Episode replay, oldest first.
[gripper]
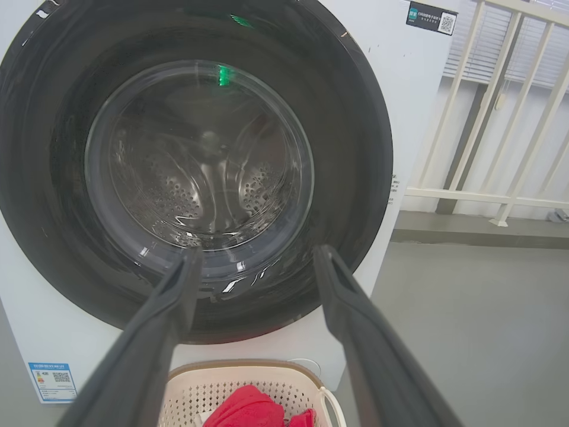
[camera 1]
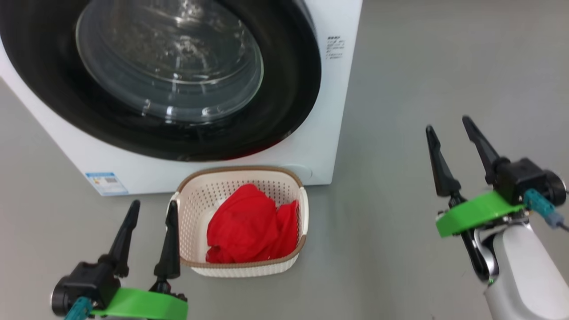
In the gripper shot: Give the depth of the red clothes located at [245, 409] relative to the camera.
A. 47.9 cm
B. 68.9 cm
A

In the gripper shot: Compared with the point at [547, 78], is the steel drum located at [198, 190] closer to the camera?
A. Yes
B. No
A

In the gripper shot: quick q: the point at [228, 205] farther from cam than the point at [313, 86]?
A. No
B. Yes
B

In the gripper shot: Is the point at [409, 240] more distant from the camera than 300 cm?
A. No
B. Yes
A

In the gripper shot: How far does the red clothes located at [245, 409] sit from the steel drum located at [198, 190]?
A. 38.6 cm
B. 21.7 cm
A

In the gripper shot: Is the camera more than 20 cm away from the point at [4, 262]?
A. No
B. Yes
B

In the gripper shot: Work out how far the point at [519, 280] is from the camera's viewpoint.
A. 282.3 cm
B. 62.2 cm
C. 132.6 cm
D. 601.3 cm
C

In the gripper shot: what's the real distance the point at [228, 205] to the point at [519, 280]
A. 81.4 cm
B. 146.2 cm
B

